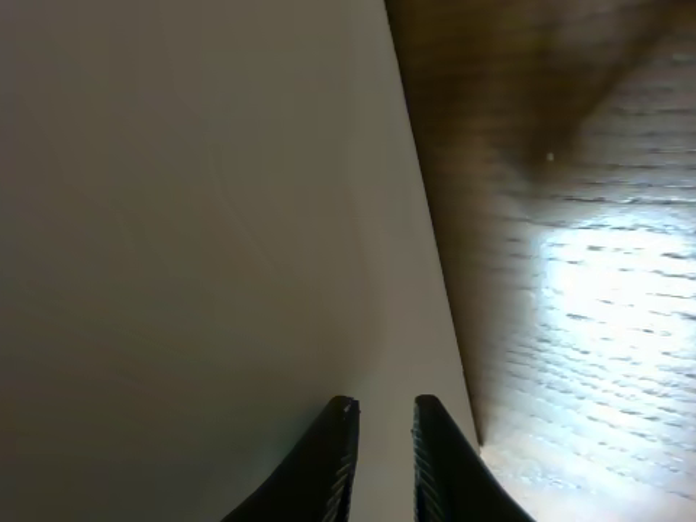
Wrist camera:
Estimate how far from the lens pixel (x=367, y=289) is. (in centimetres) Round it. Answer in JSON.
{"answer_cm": 11}
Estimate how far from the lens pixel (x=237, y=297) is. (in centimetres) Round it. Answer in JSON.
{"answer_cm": 8}
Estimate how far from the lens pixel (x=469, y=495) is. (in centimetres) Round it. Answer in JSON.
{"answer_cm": 6}
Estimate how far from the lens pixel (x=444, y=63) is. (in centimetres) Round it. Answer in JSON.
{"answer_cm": 10}
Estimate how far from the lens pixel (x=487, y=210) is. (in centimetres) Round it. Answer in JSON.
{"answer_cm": 11}
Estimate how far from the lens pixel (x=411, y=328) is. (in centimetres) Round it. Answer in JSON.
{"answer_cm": 12}
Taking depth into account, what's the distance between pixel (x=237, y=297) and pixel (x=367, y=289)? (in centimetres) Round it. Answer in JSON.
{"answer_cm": 3}
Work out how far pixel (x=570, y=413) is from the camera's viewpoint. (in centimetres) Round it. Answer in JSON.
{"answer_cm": 13}
